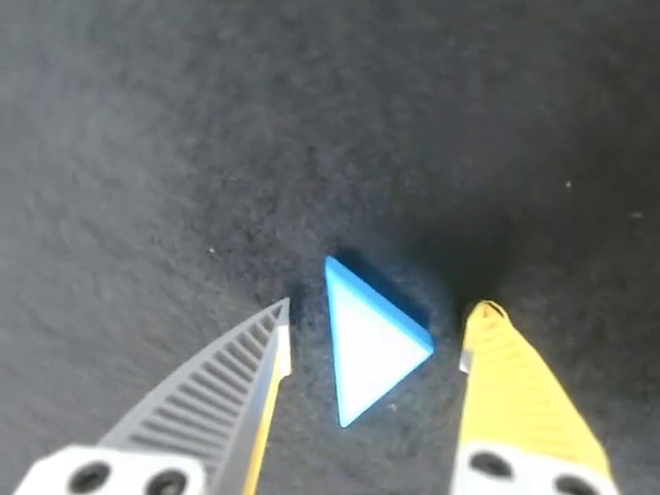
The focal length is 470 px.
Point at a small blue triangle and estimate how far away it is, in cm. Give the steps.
Pixel: (368, 338)
Opposite edges: (332, 342), (429, 333)
Size in pixels = √((429 - 332)² + (342 - 333)²) = 97 px
Actual size ≈ 2.4 cm
Depth = focal length × actual size / size in pixels = 470 × 2.4 / 97 = 11.6 cm
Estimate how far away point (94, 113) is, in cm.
10.0
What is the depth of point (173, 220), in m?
0.11
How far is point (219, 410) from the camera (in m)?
0.09
